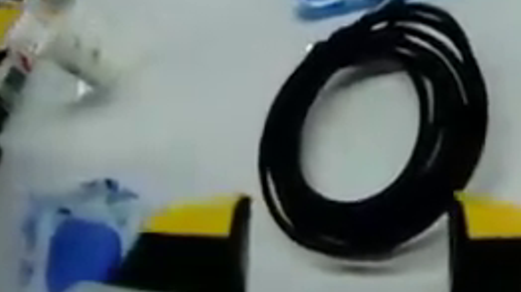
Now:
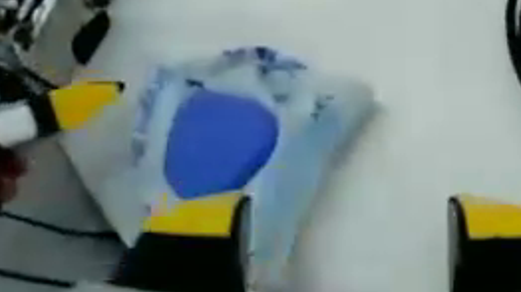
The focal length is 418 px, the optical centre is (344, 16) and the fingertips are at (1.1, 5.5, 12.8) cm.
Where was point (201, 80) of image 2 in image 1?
[69, 208]
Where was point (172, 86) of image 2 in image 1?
[48, 214]
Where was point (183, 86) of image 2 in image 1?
[56, 214]
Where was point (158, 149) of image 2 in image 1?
[41, 269]
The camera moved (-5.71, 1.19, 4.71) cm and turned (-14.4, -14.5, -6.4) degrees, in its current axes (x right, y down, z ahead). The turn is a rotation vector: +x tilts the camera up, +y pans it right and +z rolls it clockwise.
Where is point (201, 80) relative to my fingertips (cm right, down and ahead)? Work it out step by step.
Match in image 1: (69, 208)
Lens distortion: too large to triangulate
Estimated depth ≈ 28.9 cm
Right of the camera ≈ -10.4 cm
Down from the camera ≈ 4.7 cm
From the fingertips = (right, down, depth) - fingertips = (-10.4, 4.7, 28.9) - (1.1, 5.5, 12.8) = (-11.5, -0.8, 16.1) cm
Between the fingers? no
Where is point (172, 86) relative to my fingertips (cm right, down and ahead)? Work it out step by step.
Match in image 1: (48, 214)
Lens distortion: too large to triangulate
Estimated depth ≈ 29.9 cm
Right of the camera ≈ -13.3 cm
Down from the camera ≈ 5.4 cm
From the fingertips = (right, down, depth) - fingertips = (-13.3, 5.4, 29.9) - (1.1, 5.5, 12.8) = (-14.4, -0.1, 17.1) cm
Between the fingers? no
